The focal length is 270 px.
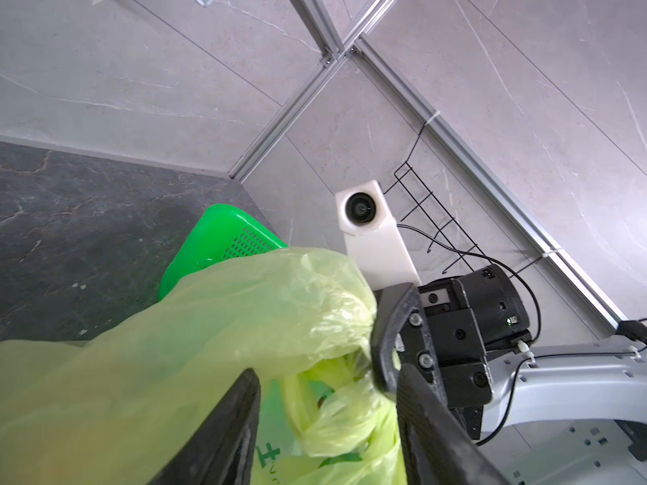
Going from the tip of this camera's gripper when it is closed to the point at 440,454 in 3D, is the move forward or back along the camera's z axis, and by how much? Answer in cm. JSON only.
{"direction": "back", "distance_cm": 3.3}

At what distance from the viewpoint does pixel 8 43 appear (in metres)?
0.299

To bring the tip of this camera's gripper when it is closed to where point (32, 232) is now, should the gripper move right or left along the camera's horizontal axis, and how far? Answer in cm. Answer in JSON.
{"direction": "left", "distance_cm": 32.0}

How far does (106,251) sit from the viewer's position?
353mm

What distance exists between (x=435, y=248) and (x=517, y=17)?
492mm

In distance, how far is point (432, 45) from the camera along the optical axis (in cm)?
61.0

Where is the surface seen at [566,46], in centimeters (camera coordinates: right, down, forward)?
(49.7, -37.4, 53.0)

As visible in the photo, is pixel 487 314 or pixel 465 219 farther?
pixel 465 219

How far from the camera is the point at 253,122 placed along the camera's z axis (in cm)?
68.1

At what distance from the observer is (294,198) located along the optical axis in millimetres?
761

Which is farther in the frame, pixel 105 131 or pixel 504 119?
pixel 504 119

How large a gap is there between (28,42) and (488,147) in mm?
763

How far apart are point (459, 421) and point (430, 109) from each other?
61.3 centimetres

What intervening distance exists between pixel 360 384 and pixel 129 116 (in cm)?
54.4

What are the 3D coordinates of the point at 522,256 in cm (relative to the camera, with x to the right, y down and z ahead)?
(44.2, 2.7, 59.5)

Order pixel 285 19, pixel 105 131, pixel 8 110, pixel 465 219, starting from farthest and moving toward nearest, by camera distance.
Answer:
pixel 465 219
pixel 285 19
pixel 105 131
pixel 8 110

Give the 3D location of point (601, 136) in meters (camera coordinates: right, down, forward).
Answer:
(0.559, -0.199, 0.528)

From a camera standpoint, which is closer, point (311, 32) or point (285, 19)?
point (285, 19)

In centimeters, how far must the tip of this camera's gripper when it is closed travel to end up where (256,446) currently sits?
3.6

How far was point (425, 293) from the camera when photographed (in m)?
0.185

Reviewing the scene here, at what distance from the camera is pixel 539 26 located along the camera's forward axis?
0.541 m

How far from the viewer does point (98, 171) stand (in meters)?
0.420

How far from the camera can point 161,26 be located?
384mm

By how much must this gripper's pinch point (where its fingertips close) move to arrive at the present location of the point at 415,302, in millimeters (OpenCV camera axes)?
(53, -14, 63)

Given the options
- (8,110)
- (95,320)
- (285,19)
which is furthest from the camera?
(285,19)

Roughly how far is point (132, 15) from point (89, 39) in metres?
0.060

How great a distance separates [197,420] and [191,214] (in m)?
0.483
